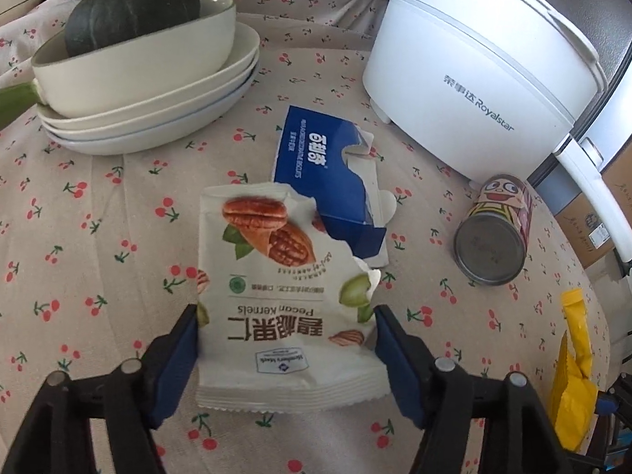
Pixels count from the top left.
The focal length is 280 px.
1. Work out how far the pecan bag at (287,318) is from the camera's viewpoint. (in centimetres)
10.4
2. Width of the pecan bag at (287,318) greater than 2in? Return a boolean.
true
